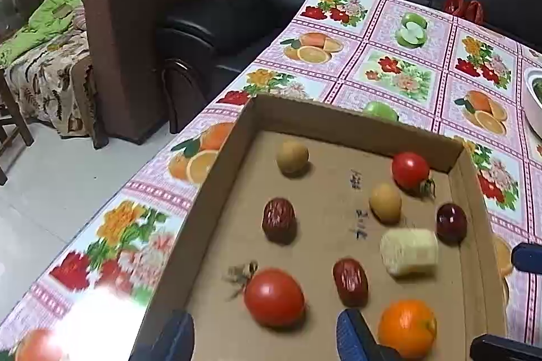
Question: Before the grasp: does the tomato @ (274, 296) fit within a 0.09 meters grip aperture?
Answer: yes

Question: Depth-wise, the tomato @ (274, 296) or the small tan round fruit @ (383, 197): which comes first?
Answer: the tomato

